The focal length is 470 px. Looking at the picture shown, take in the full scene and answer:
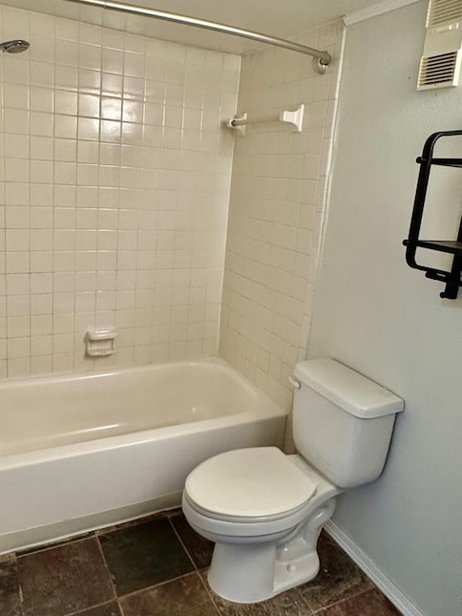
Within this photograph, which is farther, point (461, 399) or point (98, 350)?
point (98, 350)

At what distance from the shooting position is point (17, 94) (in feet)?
6.50

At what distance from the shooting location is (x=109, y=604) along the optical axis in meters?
1.67

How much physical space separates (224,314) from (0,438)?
134 cm

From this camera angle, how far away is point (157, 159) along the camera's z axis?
2376mm

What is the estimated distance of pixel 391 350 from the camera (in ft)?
5.68

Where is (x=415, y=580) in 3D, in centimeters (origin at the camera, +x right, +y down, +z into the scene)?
(63, 92, 172)

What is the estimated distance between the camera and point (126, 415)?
2591 millimetres

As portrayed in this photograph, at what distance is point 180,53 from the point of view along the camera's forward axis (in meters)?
2.29

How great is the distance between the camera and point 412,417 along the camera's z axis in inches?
66.2

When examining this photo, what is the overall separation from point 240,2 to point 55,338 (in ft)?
5.73

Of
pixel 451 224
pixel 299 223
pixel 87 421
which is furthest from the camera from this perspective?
pixel 87 421

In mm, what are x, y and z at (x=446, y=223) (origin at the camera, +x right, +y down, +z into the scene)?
(673, -266, 1503)

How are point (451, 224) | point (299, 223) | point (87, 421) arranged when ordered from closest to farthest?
point (451, 224)
point (299, 223)
point (87, 421)

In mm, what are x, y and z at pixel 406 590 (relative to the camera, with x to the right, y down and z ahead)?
(607, 982, 1759)

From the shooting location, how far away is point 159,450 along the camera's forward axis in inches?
78.2

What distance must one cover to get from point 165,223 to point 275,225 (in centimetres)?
62

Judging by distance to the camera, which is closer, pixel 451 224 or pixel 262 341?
pixel 451 224

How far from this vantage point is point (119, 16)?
1.93 meters

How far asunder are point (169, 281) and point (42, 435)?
1.03 meters

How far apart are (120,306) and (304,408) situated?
1147 millimetres

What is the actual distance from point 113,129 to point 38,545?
6.06 ft

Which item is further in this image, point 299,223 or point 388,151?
point 299,223
